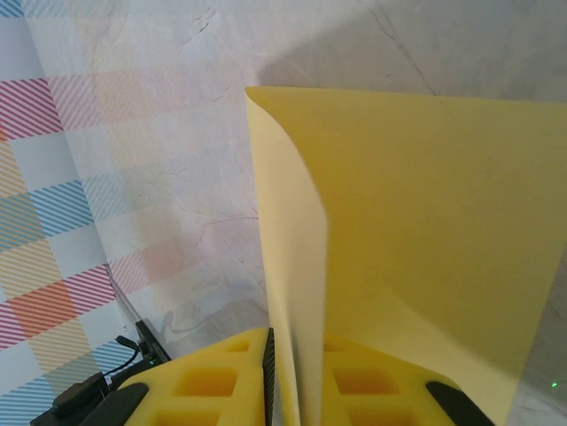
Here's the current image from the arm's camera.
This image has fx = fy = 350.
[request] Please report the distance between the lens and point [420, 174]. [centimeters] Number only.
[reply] 7.8
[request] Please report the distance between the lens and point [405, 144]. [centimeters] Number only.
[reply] 7.9
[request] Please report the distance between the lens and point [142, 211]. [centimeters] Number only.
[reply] 31.0
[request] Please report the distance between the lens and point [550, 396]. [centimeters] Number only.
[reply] 7.6
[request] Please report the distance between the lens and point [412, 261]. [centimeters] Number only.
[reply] 8.7
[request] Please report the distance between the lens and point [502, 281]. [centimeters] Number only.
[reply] 7.4
